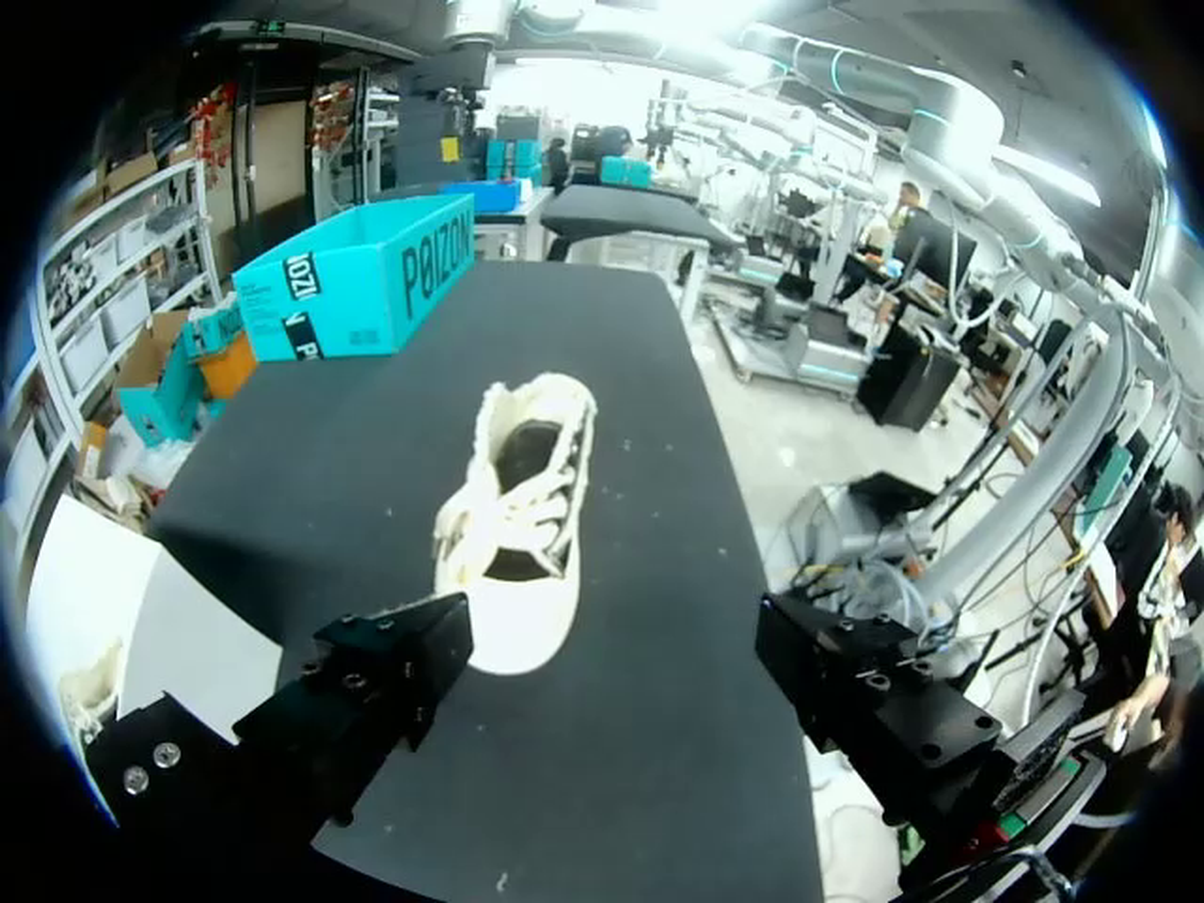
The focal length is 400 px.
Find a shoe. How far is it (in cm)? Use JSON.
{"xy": [508, 550], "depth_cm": 22.8}
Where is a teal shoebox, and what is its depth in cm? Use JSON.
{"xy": [345, 290], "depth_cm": 37.5}
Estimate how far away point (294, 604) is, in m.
0.218
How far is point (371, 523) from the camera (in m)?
0.285
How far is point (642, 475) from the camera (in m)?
0.376
